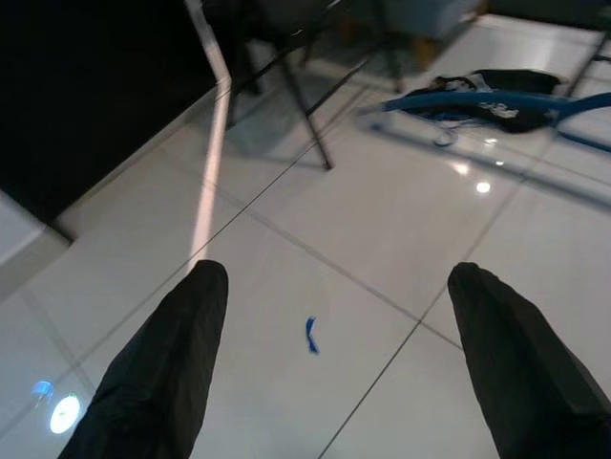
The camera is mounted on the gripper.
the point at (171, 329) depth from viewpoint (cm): 7.2
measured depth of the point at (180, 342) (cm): 7.0
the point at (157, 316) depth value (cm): 7.8
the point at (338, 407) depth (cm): 72.6
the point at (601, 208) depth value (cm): 86.9
